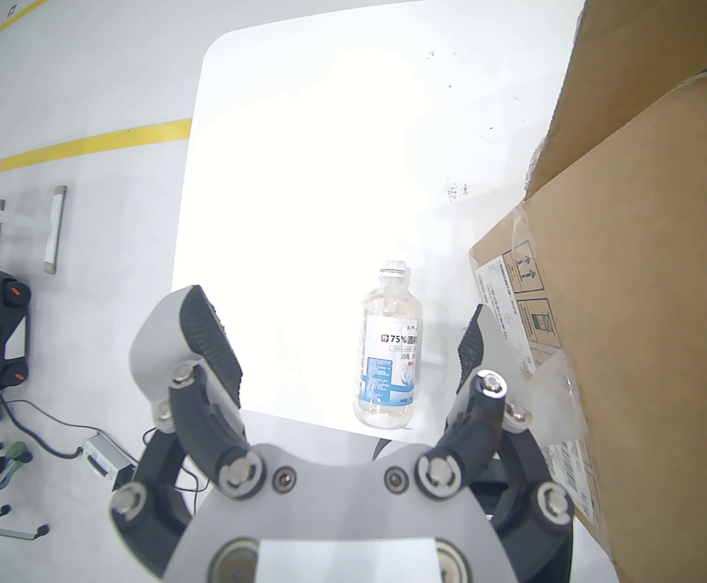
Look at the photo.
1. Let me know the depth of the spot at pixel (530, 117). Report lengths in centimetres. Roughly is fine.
Approximately 30 cm
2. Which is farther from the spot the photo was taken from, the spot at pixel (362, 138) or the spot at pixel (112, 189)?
The spot at pixel (112, 189)
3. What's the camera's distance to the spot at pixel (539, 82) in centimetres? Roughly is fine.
Approximately 30 cm
